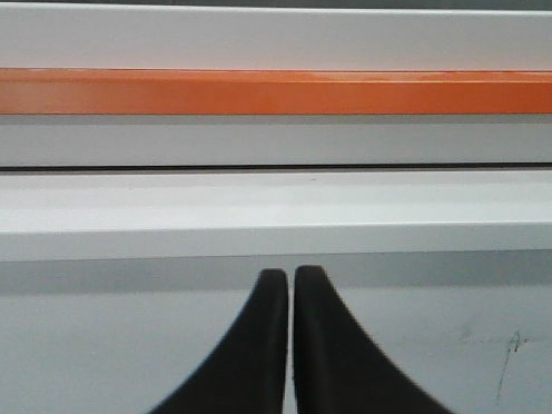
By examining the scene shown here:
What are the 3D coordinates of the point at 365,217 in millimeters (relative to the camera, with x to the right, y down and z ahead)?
(51, 6, 315)

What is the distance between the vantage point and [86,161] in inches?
13.78

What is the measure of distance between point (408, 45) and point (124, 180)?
0.632 ft

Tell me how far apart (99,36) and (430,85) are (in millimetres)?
194

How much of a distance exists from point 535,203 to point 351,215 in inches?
4.55

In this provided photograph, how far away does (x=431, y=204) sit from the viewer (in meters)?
0.33

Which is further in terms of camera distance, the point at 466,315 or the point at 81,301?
the point at 466,315

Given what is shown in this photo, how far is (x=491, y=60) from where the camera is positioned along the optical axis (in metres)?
0.34

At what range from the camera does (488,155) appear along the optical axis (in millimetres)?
364

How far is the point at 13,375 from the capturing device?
352 millimetres

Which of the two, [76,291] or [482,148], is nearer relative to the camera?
[76,291]

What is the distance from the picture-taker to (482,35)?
327 mm

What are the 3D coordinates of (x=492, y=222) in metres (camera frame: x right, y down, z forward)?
(0.125, 0.009, 0.317)

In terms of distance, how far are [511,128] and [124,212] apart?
0.25 meters

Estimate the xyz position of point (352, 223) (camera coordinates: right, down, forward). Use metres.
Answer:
(0.043, 0.009, 0.311)

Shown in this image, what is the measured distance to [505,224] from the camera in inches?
12.51

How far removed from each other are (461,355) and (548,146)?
0.15m

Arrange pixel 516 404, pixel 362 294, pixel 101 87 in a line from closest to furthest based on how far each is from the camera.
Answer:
pixel 101 87, pixel 362 294, pixel 516 404

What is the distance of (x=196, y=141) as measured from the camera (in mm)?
347

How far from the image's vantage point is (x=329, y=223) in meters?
0.31

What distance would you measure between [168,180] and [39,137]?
0.08 m

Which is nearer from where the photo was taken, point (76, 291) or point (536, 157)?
point (76, 291)

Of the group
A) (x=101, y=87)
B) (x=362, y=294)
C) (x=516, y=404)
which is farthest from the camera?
(x=516, y=404)
